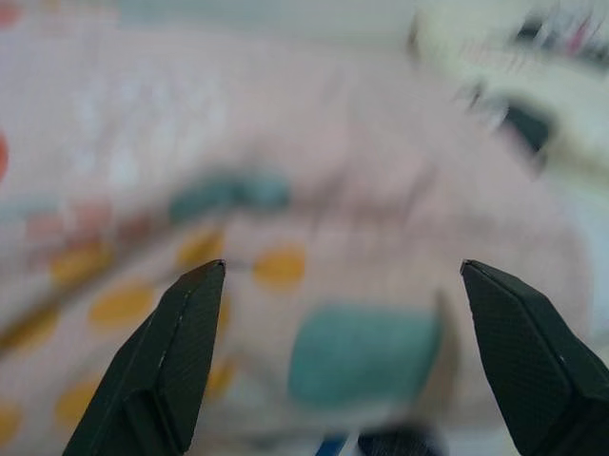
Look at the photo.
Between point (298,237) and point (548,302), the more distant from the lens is point (298,237).
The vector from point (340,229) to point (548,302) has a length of 7.6 cm.
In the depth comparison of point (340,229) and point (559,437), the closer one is point (559,437).
